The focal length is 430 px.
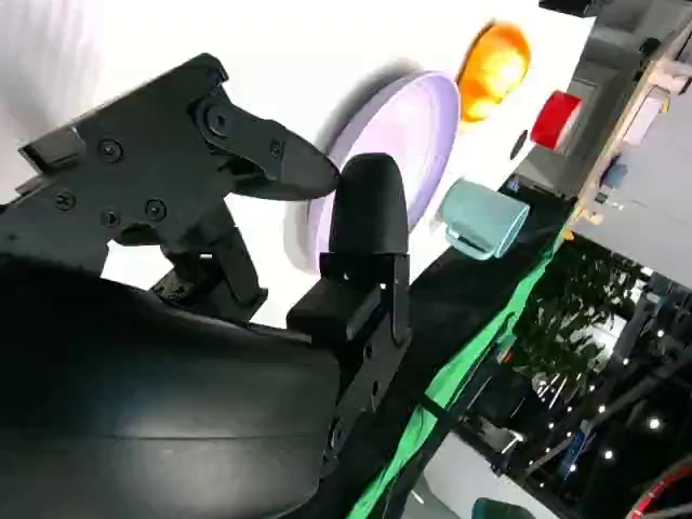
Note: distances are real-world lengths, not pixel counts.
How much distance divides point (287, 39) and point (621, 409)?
18.894 feet

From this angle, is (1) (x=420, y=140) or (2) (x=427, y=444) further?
(2) (x=427, y=444)

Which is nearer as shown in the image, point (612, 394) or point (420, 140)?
point (420, 140)

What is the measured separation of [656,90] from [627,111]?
0.612 feet

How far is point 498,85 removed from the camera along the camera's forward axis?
399mm

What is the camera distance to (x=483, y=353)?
117.9 cm

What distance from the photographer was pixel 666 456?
446.3cm

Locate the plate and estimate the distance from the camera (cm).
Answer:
(400, 141), 37.2 cm

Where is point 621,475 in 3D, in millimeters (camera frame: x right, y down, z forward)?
(2993, 2311, 4565)

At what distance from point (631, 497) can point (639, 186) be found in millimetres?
3943

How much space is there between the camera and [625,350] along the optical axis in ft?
15.18

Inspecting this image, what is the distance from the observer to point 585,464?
4.67 m

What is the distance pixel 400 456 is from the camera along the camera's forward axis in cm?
92.2

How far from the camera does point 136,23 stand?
159 mm

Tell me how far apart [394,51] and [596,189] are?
7.802 ft

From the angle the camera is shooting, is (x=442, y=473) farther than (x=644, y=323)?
No

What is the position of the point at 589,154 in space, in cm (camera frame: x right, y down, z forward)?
(123.5, -55.6, 213.2)

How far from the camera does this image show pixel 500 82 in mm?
397
